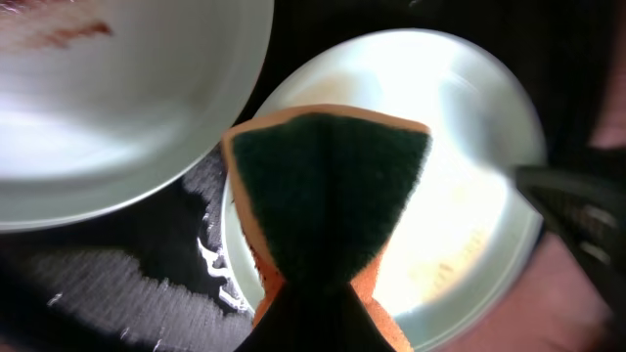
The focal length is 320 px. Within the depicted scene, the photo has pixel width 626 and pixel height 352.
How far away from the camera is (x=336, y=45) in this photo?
159 millimetres

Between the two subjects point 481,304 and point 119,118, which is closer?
point 119,118

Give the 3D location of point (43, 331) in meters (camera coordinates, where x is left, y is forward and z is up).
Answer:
(0.134, 0.155, -0.077)

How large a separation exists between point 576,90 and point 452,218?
0.118 meters

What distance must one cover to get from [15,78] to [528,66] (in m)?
0.261

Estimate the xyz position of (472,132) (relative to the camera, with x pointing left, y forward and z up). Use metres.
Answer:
(-0.094, 0.189, 0.026)

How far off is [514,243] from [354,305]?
18.6cm

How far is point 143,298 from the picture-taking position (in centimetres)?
16.4

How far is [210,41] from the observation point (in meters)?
0.141

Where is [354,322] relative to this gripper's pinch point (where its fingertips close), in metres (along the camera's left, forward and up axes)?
(-0.009, -0.031, 0.004)

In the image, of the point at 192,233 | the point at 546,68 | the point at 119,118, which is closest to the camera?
the point at 119,118

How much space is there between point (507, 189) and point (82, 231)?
0.800 feet

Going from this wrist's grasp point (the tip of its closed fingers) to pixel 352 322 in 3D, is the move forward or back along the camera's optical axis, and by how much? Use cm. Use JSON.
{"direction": "back", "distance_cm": 3.1}

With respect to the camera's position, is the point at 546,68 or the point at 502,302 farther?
the point at 502,302

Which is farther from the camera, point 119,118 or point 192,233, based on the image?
point 192,233

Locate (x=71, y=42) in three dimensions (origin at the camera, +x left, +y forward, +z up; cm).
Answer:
(10.0, 12.9, 5.5)

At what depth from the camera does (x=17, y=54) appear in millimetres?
126

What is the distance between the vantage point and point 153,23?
134mm

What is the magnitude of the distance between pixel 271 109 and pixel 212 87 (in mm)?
28

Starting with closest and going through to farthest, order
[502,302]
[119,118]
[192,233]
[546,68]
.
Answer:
[119,118] → [192,233] → [546,68] → [502,302]

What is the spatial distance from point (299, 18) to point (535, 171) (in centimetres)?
14.9

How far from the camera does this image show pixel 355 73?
0.532ft

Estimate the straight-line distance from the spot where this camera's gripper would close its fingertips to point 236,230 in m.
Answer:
0.079

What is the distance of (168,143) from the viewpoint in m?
0.142

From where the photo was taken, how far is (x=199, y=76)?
0.143 meters

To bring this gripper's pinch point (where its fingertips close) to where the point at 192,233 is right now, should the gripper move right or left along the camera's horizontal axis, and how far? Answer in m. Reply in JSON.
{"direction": "left", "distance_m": 0.062}

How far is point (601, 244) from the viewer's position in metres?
0.138
